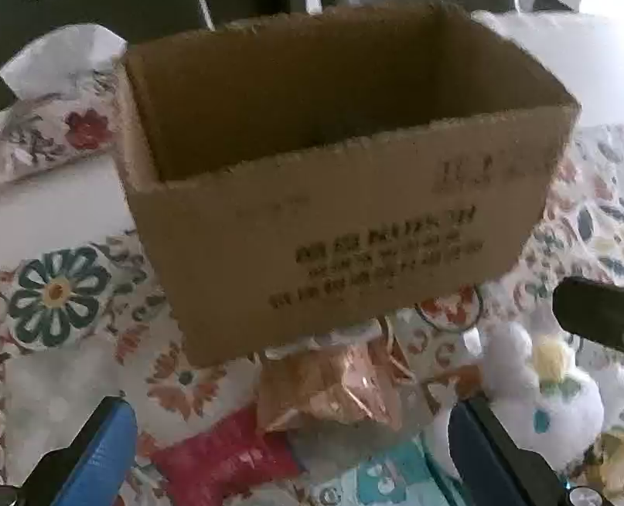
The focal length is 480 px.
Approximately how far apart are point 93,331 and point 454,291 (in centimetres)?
25.5

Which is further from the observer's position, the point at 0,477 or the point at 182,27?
the point at 182,27

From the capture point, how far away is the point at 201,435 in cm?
24.7

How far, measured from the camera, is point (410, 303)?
0.31 meters

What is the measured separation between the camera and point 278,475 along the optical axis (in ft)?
0.77

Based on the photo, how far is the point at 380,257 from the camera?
0.832ft

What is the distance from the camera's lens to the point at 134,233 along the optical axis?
1.206ft

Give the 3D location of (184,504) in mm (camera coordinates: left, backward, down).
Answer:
(68, -223, 134)

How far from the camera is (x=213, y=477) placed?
8.84 inches

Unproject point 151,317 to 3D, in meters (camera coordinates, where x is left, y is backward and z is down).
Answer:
(0.112, -0.318, 0.045)

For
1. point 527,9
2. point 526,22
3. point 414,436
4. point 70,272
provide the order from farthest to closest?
1. point 527,9
2. point 526,22
3. point 70,272
4. point 414,436

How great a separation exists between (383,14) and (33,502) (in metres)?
0.33

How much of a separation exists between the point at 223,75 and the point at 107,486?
0.873ft

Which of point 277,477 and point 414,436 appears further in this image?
point 414,436

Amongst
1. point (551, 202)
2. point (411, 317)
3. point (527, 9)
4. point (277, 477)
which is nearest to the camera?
point (277, 477)

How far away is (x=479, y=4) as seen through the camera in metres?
0.69

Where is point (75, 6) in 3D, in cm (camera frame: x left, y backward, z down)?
(29.7, -49.4, -32.0)

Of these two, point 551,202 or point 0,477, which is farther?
point 551,202

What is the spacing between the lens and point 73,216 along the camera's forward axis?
1.259 feet

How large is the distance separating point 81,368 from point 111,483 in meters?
0.23

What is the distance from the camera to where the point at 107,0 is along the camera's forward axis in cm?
50.3

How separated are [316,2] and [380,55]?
4.014 ft

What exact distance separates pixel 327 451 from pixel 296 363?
0.182ft
